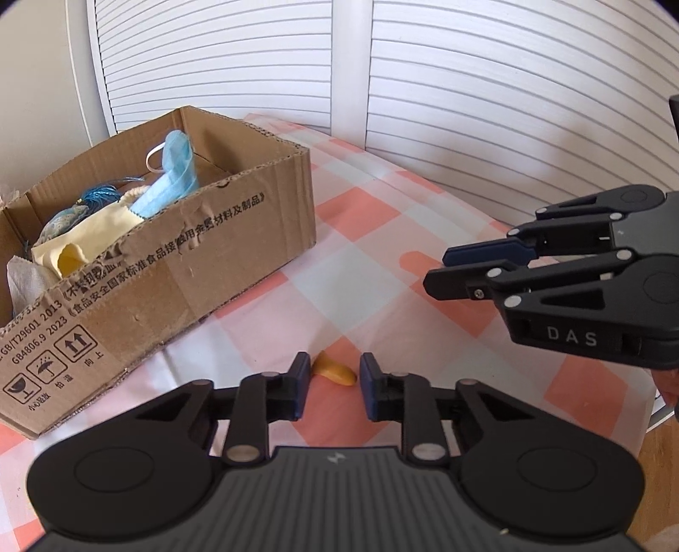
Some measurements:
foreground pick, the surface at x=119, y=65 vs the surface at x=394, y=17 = surface at x=394, y=17
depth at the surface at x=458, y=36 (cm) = 23.6
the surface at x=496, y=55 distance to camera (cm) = 23.2
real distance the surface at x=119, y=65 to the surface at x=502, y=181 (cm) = 83.3
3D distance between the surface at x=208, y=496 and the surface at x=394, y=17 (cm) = 40.0
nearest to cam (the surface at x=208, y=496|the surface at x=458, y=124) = surface at x=208, y=496
